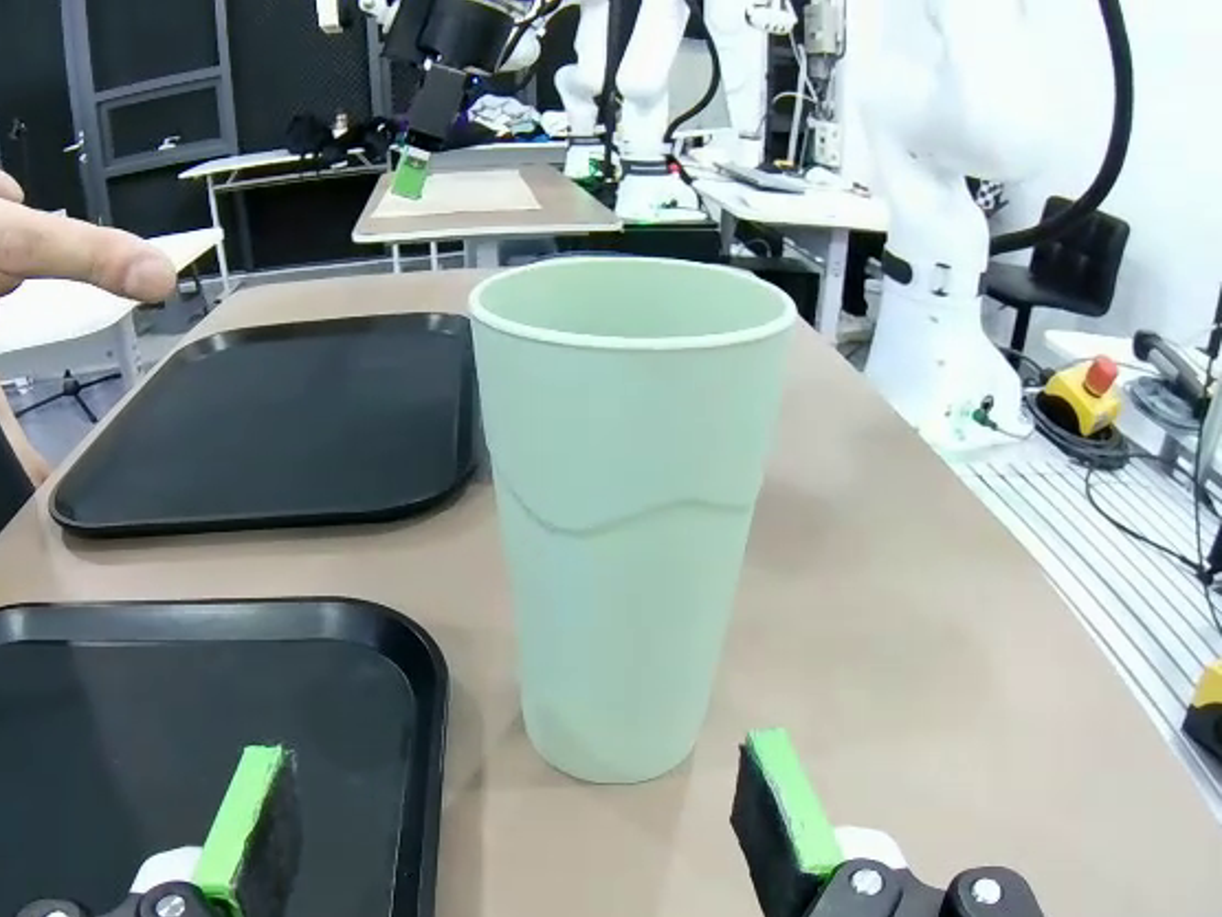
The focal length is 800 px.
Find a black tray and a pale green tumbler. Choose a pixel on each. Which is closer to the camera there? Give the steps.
Black tray: at (58, 744), depth ≈ 26.8 cm
Pale green tumbler: at (629, 370), depth ≈ 17.2 cm
Compare the depths: 17.2 < 26.8
Closer to the camera: pale green tumbler
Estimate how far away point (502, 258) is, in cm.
180.1
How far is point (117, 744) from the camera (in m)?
0.270
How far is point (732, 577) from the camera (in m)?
0.229
